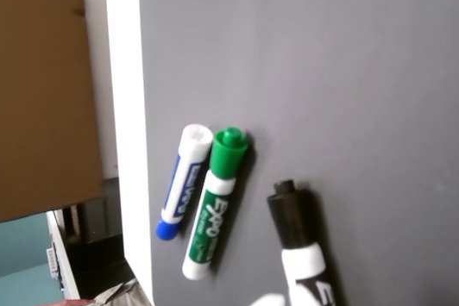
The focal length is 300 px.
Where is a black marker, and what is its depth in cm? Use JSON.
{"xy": [298, 233], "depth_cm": 11.8}
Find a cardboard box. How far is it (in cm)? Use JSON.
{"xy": [39, 99], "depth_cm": 54.4}
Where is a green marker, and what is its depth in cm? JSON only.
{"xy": [216, 202], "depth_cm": 16.9}
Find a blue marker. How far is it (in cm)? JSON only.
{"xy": [184, 181], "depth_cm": 20.2}
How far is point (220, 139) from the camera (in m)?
0.15
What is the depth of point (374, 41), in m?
0.10
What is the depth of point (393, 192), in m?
0.10
